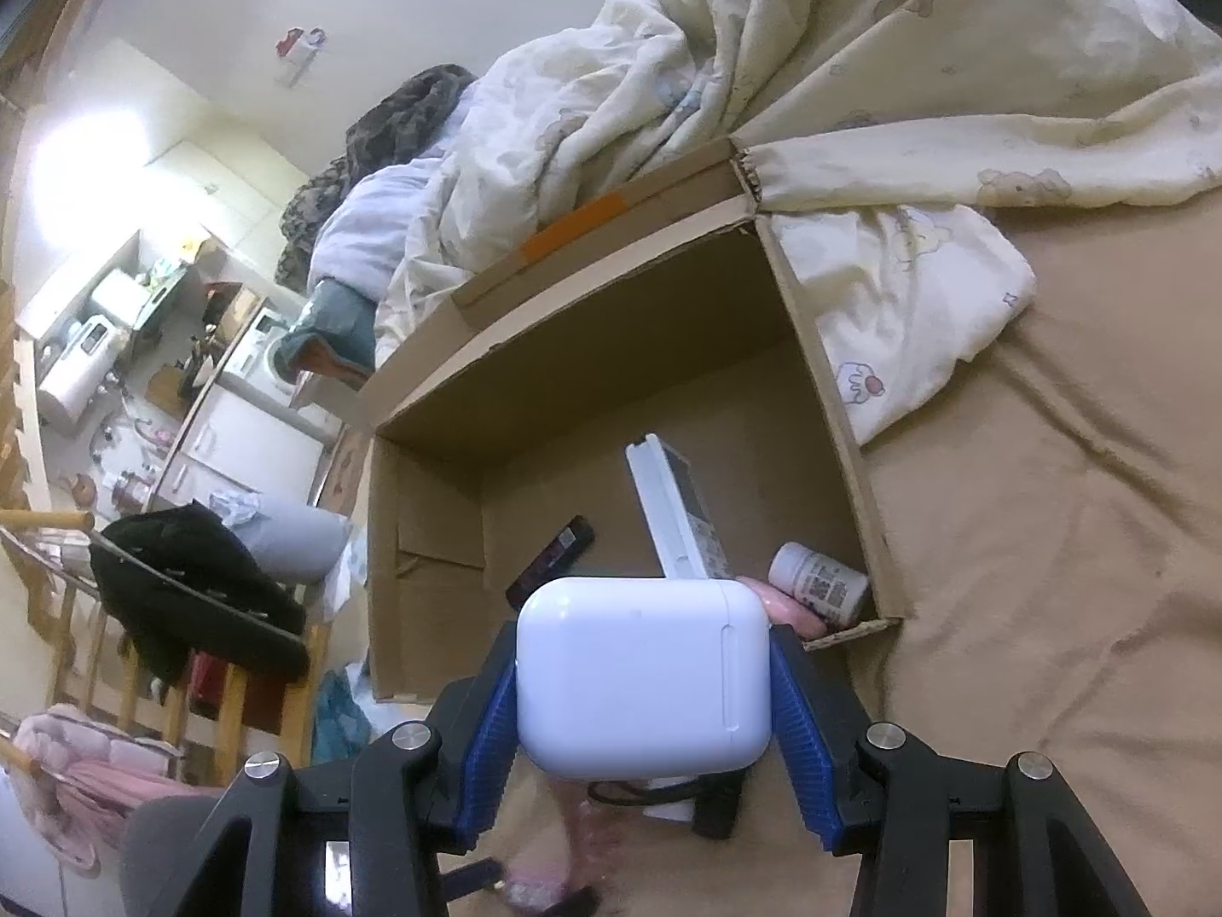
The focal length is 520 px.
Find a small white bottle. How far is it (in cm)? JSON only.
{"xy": [816, 583], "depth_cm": 23.4}
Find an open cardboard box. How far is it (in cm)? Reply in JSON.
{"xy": [825, 391], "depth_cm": 18.0}
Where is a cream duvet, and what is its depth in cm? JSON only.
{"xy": [825, 84], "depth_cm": 28.7}
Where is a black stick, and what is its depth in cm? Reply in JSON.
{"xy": [553, 560], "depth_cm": 33.8}
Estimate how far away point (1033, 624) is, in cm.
18.3
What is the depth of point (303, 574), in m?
1.775
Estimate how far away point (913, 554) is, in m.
0.233
